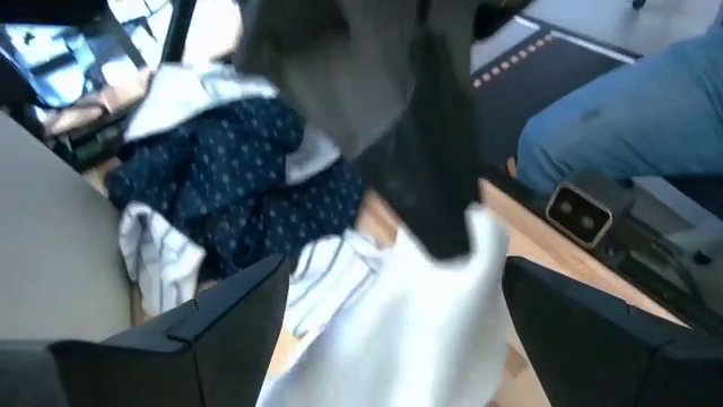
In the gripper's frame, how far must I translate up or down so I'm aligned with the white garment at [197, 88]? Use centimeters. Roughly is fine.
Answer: 4 centimeters up.
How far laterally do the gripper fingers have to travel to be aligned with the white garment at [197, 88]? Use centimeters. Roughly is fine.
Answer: 16 centimeters left.
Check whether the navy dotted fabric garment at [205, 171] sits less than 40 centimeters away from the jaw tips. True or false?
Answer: True.
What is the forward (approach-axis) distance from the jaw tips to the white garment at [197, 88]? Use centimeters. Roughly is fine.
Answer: 25 centimeters.
